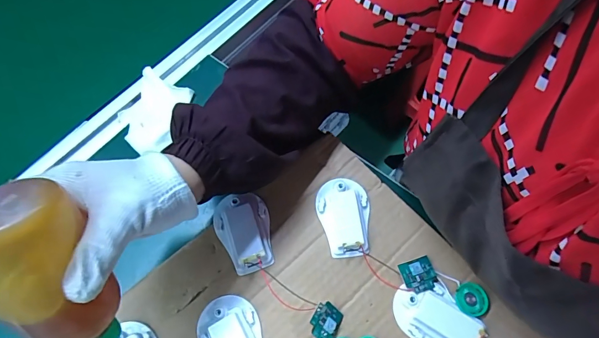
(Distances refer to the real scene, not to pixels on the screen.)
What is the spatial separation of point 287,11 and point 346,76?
8.4 cm

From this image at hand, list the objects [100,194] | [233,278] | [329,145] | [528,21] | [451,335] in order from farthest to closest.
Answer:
[329,145] → [233,278] → [451,335] → [100,194] → [528,21]

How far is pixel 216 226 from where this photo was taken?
0.355 m

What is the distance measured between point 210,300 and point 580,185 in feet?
0.975

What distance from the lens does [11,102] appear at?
0.616m

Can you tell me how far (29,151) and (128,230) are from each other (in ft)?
2.028

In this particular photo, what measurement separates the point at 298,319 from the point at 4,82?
0.612m

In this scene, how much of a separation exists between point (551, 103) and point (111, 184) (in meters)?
0.272

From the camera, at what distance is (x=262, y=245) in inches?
13.26

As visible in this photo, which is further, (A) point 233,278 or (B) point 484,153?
(A) point 233,278

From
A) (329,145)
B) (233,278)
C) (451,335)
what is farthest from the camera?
(329,145)

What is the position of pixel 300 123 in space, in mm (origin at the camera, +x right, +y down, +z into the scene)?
(1, -42, 336)

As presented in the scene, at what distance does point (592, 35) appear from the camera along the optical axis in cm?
17.8

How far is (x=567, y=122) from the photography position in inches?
7.76

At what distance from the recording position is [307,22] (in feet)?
1.110

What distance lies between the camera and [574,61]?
0.187m

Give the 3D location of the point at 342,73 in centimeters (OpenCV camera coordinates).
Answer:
(4.2, -9.3, 34.8)

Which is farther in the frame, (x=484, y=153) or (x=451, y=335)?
(x=451, y=335)

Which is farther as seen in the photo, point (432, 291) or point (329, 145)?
point (329, 145)

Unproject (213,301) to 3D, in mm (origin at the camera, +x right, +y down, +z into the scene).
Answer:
(-80, 122, 330)

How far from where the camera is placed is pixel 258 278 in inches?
13.34

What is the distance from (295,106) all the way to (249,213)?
4.51 inches

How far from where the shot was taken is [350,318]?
1.062ft
